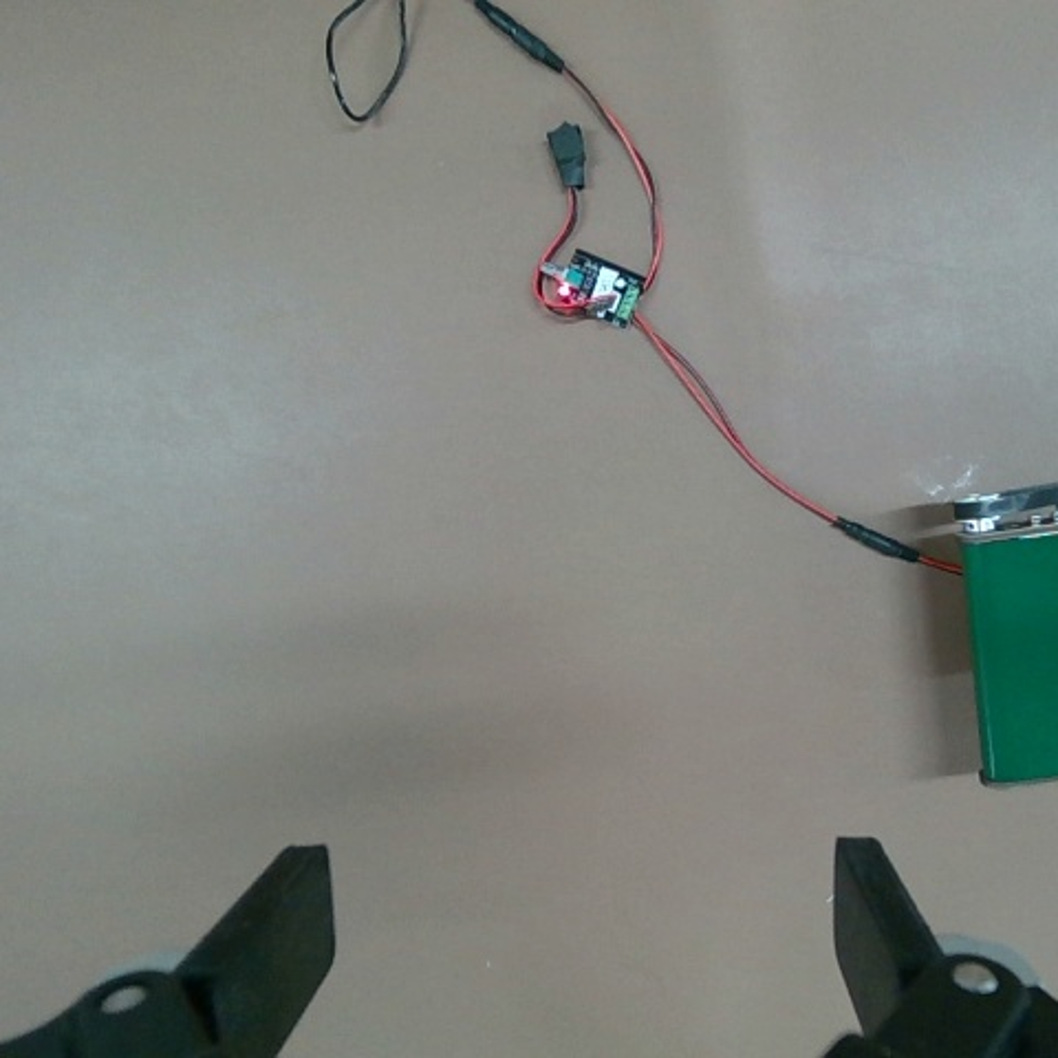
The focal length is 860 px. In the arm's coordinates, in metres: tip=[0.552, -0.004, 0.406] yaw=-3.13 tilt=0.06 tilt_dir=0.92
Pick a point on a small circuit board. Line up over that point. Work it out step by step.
Small circuit board: pixel (607, 287)
Where the gripper would land: (648, 549)
Offset right in the picture ≈ -0.023 m
Offset up in the picture ≈ 0.170 m
Picture right, in the arm's axes = (cos(yaw), sin(yaw)) = (cos(-3.13), sin(-3.13)) = (-1.000, -0.012)
Picture up, in the arm's axes = (-sin(yaw), cos(yaw)) = (0.012, -1.000)
Move = offset right × picture right + offset up × picture up = -0.023 × (-1.000, -0.012) + 0.170 × (0.012, -1.000) = (0.025, -0.170) m
Target = tip + move = (0.552, -0.004) + (0.025, -0.170) = (0.577, -0.174) m
Distance to move = √(0.025² + (-0.170)²) = 0.172 m
Already lined up (within 0.02 m)? 0.172 ≥ 0.02, so no
